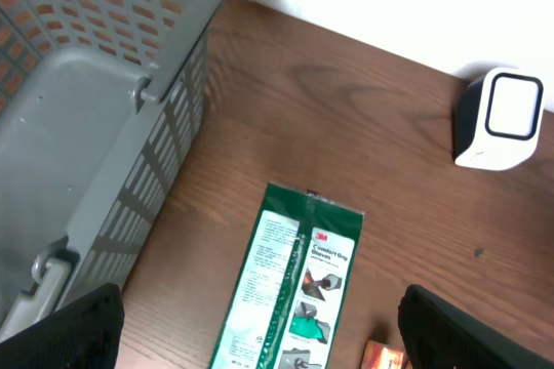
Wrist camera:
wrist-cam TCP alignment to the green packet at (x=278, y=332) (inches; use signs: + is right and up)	[0.9, -10.4]
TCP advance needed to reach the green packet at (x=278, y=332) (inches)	8.3
